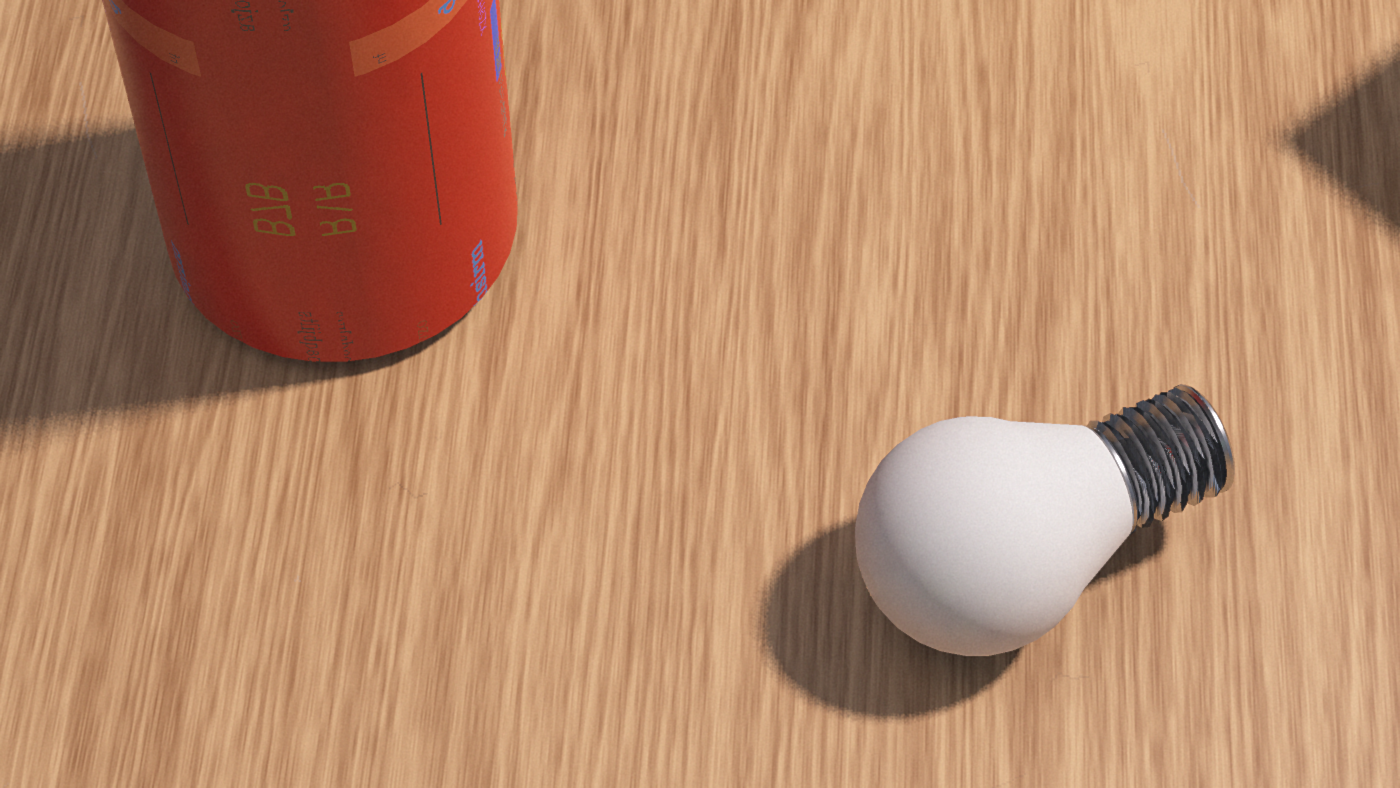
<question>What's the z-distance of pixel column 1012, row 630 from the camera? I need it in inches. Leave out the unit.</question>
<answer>24.1</answer>
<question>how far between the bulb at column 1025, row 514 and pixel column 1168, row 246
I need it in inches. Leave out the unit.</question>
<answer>4.8</answer>
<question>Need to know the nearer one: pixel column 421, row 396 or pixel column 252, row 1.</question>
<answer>pixel column 252, row 1</answer>
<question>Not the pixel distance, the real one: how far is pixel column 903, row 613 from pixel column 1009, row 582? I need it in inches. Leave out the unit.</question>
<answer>1.0</answer>
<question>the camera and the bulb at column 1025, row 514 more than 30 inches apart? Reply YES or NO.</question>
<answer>NO</answer>
